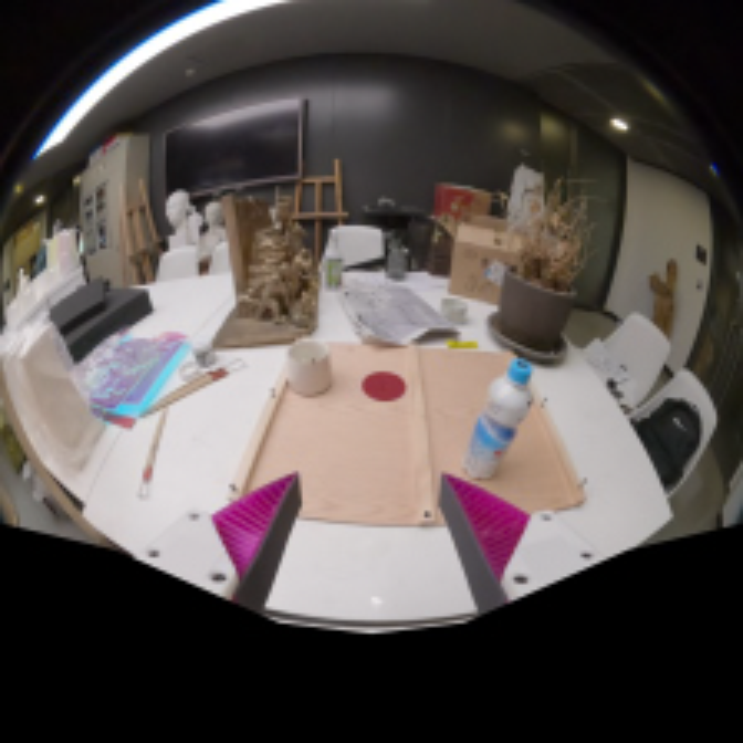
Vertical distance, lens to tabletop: 38.0 cm
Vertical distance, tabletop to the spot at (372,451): 0.0 cm
